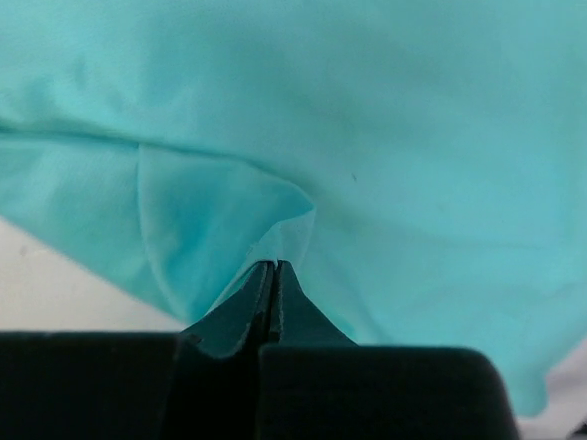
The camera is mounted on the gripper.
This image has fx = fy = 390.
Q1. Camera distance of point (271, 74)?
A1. 18.1 cm.

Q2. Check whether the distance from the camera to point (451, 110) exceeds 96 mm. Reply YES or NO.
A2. YES.

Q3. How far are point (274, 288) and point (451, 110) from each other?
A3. 16.4 cm.

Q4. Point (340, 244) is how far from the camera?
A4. 24.0 cm.

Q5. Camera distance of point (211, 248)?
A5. 21.1 cm.

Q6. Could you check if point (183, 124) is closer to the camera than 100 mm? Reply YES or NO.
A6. NO.

